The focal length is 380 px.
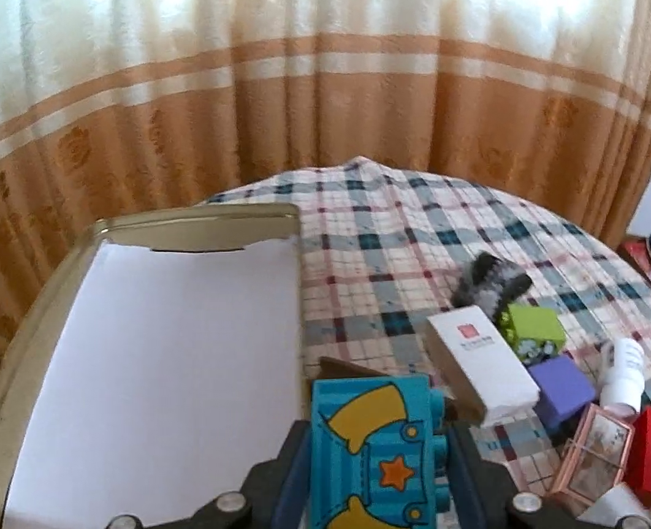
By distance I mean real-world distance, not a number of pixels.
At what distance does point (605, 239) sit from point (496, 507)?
94.7cm

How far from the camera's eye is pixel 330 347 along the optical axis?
0.819ft

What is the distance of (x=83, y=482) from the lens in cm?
15.4

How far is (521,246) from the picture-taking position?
343mm

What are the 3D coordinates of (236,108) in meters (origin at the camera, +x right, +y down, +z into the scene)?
(-0.151, -0.263, 0.576)

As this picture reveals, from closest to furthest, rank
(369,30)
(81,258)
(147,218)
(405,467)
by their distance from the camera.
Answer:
(405,467)
(81,258)
(147,218)
(369,30)

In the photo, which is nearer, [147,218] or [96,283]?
[96,283]

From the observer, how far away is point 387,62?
0.527 meters

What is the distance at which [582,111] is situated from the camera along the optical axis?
2.015 feet

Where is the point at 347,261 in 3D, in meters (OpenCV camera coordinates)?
(0.019, -0.003, 0.327)

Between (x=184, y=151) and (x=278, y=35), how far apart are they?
25.4cm

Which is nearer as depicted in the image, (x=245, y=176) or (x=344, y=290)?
(x=344, y=290)

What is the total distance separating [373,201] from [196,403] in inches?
11.11

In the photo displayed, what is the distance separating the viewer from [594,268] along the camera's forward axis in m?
0.304

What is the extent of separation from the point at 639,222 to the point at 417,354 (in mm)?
1156

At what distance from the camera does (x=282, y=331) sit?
0.810 ft

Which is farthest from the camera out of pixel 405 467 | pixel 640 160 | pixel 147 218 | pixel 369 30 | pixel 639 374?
pixel 640 160

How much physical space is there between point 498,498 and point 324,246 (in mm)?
288

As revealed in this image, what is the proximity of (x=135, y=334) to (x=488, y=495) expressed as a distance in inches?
9.88

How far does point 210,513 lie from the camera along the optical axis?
0.223 feet

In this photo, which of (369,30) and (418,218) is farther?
(369,30)

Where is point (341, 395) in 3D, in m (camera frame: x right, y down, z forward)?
(0.004, 0.041, 0.112)

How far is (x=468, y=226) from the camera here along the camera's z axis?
371 mm
